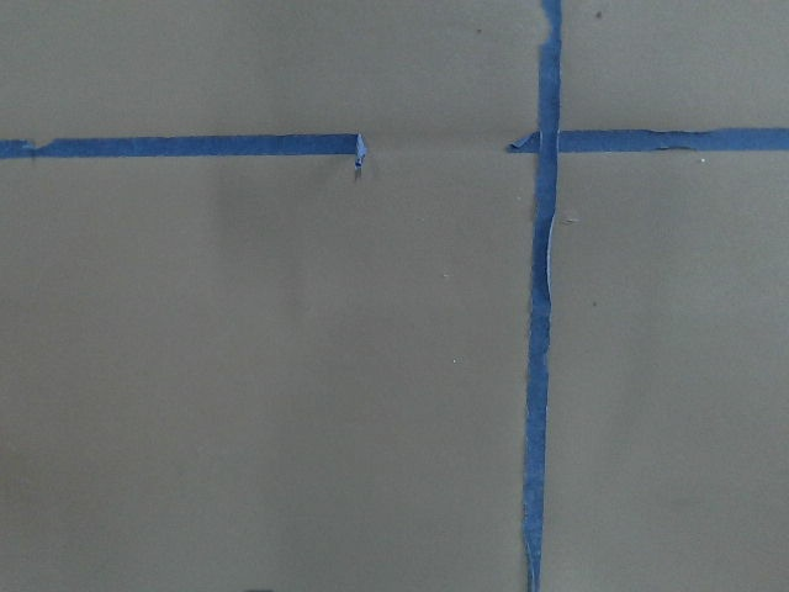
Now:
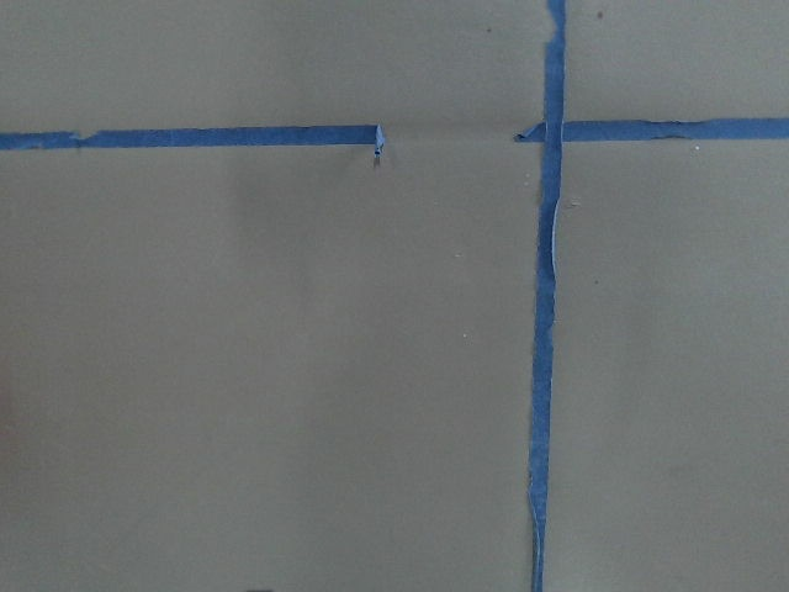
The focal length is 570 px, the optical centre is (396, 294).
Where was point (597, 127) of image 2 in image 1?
[595, 137]
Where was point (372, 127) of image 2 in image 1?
[353, 136]
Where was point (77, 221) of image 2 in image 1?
[33, 237]
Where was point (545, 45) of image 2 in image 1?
[539, 47]
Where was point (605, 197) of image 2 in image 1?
[605, 213]
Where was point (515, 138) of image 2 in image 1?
[508, 149]
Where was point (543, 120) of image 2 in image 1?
[537, 129]
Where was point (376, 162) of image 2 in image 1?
[357, 174]
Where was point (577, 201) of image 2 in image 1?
[574, 217]
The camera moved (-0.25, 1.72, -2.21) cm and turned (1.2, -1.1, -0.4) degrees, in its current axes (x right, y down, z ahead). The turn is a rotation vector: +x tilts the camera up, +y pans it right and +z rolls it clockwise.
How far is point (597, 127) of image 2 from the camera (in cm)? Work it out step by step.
In image 1: (595, 137)
Lens distortion: small
With the camera's turn undone = (595, 137) rotated by (-1.2, 1.1, 0.4) degrees = (607, 150)
Disparity in y = 150 - 127 = 23 px
Pixels from centre = 150 - 294 = -144 px
Depth = (focal length × move down - pixels from centre × move ahead) / disparity = (570 × 1.72 - (-144) × (-2.21)) / 23 = (980.4 - 318.24) / 23 = 662.16 / 23 = 28.8 cm
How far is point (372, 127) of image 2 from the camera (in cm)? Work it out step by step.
In image 1: (353, 136)
Lens distortion: small
With the camera's turn undone = (353, 136) rotated by (-1.2, 1.1, 0.4) degrees = (365, 149)
Disparity in y = 149 - 127 = 22 px
Pixels from centre = 149 - 294 = -145 px
Depth = (focal length × move down - pixels from centre × move ahead) / disparity = (570 × 1.72 - (-145) × (-2.21)) / 22 = (980.4 - 320.45) / 22 = 659.95 / 22 = 30.0 cm
